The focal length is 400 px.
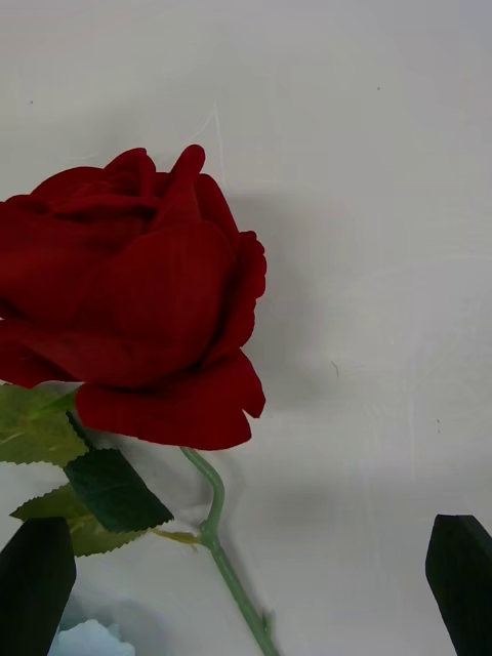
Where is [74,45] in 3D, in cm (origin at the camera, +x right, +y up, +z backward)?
(-5.8, 9.8, -13.8)

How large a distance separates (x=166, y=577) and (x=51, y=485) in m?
0.067

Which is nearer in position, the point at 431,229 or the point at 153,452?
the point at 431,229

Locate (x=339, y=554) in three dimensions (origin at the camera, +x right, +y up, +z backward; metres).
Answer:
(0.043, -0.098, -0.173)

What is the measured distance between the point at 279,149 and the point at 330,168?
0.019 metres

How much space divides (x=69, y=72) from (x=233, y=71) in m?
0.058

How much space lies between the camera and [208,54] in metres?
0.135

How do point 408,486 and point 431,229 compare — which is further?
point 408,486

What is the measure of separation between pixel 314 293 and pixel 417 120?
0.067 m

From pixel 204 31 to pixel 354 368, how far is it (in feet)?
0.425

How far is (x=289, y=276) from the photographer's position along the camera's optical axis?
149 millimetres

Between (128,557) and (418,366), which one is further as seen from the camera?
(128,557)

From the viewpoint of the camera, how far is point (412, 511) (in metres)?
0.166

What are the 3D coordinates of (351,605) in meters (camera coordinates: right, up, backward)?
(0.049, -0.124, -0.179)

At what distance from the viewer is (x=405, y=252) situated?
5.67 inches

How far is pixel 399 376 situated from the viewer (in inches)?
6.07

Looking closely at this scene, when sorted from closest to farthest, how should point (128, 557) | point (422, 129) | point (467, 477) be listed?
point (422, 129) → point (467, 477) → point (128, 557)

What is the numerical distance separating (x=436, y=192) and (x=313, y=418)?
0.095m

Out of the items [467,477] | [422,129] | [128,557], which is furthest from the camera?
[128,557]

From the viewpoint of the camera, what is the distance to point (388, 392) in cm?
15.6

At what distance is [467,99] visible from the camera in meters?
0.132

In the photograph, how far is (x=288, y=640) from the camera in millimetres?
186

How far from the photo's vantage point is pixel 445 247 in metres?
0.143
